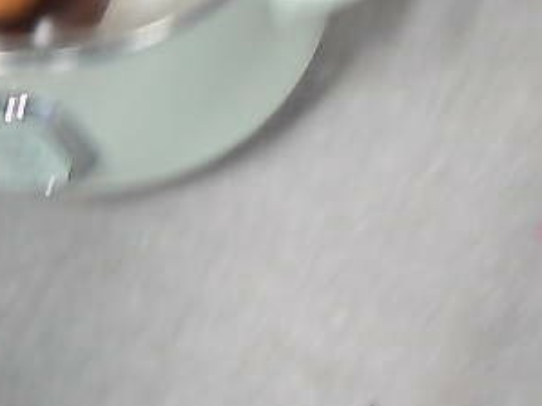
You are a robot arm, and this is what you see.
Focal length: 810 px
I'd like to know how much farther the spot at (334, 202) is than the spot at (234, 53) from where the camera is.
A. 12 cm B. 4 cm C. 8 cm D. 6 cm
C

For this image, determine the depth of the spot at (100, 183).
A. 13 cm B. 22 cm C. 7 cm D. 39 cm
D

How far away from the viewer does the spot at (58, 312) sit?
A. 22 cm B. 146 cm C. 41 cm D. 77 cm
C

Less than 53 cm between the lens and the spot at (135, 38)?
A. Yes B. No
A

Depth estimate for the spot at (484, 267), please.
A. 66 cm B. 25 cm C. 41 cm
C

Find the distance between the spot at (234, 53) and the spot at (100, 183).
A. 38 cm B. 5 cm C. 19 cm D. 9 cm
D

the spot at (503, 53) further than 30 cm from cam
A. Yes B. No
A

